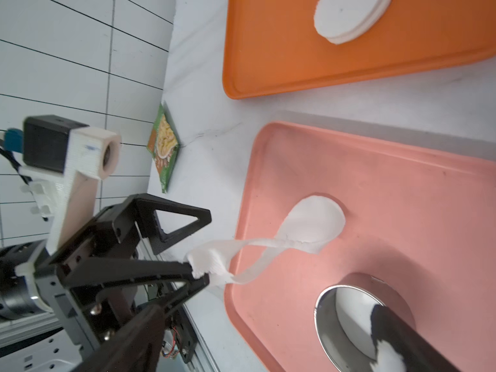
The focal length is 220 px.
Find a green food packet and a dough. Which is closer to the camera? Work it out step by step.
Green food packet: pixel (162, 146), depth ≈ 50.2 cm
Dough: pixel (343, 18), depth ≈ 19.4 cm
Depths: 19.4 < 50.2
Closer to the camera: dough
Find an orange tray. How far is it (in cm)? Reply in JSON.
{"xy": [425, 35], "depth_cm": 16.3}
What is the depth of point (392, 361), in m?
0.082
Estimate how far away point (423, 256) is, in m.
0.165
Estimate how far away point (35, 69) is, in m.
0.404
